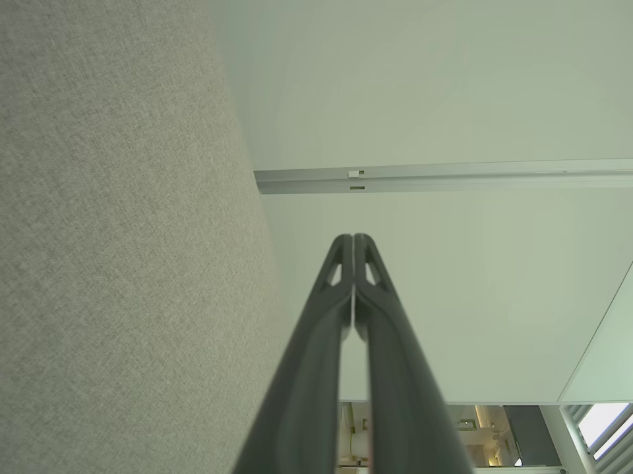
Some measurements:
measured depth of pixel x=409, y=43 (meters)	0.507
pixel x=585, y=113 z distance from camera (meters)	0.509
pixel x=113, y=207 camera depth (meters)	0.190
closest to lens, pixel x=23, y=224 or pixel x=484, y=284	pixel x=23, y=224
